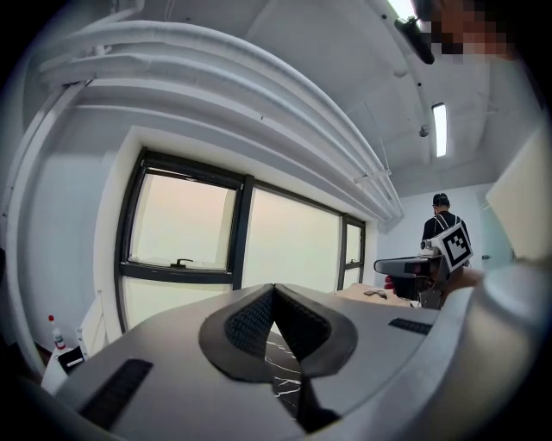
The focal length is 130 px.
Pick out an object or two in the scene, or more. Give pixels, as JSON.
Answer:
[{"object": "window", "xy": [180, 232]}]

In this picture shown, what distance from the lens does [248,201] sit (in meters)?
1.105

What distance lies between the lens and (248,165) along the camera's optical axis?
3.203 ft

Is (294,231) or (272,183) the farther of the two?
(294,231)

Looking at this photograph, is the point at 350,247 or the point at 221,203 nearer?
the point at 221,203

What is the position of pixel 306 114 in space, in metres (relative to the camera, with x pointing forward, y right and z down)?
(0.709, 0.214, -0.703)

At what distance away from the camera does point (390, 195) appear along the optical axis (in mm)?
1632

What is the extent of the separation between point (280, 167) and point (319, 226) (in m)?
1.061

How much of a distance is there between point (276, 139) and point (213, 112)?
0.527 meters

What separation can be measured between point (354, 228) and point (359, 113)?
2047 mm

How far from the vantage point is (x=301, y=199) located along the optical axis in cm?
152.0

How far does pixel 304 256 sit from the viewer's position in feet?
5.069

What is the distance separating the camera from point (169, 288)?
2.508 feet

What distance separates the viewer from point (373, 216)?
86.45 inches

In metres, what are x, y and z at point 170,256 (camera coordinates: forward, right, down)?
(0.824, -0.794, 0.271)

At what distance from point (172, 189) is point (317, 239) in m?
1.704

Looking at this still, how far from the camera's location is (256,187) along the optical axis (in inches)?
49.16

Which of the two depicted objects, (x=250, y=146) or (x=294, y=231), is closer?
(x=250, y=146)
